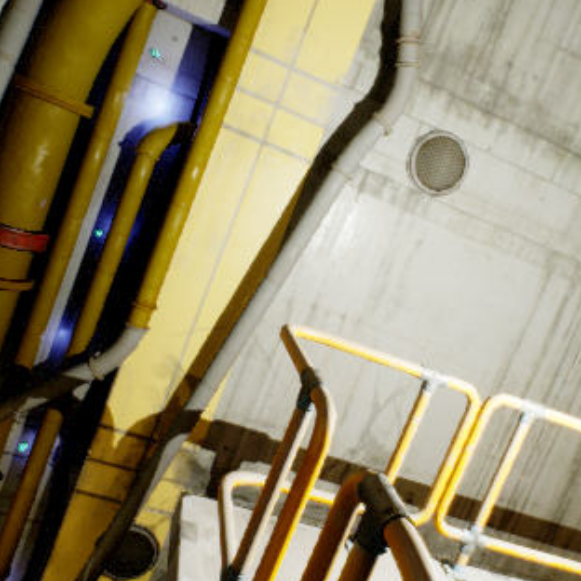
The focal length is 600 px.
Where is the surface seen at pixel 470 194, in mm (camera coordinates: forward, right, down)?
(7800, 2393, -1269)

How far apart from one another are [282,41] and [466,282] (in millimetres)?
3895

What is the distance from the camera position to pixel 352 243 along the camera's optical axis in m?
7.69

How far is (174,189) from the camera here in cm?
761

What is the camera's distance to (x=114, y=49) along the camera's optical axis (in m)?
7.27

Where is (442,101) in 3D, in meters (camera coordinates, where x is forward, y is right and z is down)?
(7.51, 1.94, -2.40)

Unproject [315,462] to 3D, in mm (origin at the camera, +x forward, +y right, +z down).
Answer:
(2213, 98, 641)

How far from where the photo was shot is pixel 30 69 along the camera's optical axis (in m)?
6.58

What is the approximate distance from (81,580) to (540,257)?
7357 mm

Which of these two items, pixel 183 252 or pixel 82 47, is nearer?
pixel 82 47

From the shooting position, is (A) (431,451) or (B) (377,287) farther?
(A) (431,451)

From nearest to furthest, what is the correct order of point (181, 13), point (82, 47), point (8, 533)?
point (82, 47)
point (181, 13)
point (8, 533)

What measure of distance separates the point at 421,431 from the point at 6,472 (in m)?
5.65

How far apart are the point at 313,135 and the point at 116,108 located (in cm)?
234

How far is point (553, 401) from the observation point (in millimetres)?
8588

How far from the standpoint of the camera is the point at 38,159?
6.75 meters

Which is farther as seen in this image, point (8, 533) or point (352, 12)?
point (8, 533)

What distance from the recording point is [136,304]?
701 cm

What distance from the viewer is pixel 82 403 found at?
8.04m

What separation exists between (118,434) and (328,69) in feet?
17.3

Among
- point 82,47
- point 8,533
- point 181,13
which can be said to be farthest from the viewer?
point 8,533

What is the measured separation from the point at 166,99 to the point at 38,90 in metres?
1.53

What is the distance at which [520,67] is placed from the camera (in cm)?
757
